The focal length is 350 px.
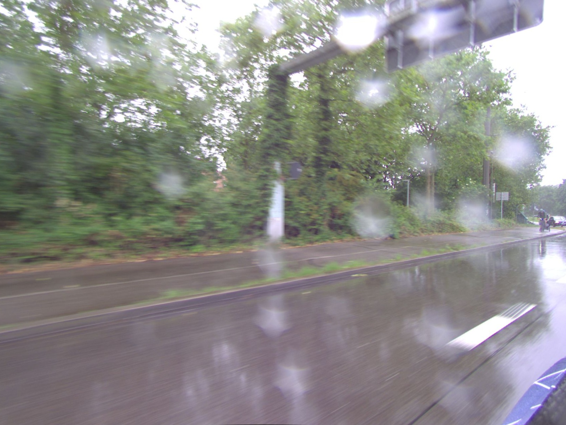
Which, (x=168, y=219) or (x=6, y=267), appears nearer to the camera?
(x=6, y=267)

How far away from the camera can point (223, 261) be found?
879 cm

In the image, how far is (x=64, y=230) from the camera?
7888 millimetres

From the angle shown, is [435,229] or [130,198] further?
[435,229]

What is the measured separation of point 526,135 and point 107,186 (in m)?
47.2

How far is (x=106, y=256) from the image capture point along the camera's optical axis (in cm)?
828

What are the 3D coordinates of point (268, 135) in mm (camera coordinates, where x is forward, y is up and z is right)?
(12230, 2597, -512)

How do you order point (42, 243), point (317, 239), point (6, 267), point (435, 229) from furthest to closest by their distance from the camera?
1. point (435, 229)
2. point (317, 239)
3. point (42, 243)
4. point (6, 267)

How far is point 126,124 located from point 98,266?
4.99 m

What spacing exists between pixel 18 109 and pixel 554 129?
49736 millimetres

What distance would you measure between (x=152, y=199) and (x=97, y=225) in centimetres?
190

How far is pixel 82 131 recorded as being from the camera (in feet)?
32.0

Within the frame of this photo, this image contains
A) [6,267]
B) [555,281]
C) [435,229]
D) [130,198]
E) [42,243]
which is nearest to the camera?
[6,267]

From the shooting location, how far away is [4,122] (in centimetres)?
887

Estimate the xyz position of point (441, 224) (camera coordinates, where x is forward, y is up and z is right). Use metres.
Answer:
(22.02, -0.70, 9.62)

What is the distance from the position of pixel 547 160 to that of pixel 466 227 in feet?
81.4

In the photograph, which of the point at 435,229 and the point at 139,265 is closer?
the point at 139,265

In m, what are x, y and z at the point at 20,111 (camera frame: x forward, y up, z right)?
(9.67, 2.80, -7.55)

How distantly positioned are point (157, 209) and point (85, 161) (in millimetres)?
2226

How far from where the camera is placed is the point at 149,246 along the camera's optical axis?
9316 mm

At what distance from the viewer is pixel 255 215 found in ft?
39.4

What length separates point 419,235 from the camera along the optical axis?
1899cm

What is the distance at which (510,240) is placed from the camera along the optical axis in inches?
708
